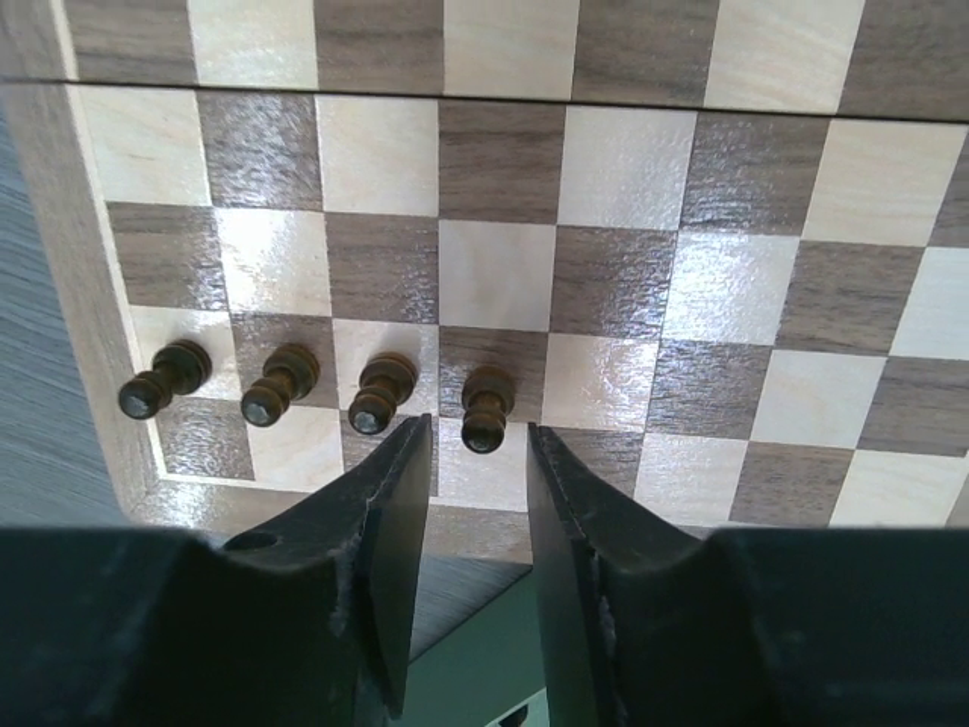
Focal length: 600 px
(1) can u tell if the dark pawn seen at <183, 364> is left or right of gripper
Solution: Left
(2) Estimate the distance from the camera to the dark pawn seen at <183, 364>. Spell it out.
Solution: Seventeen centimetres
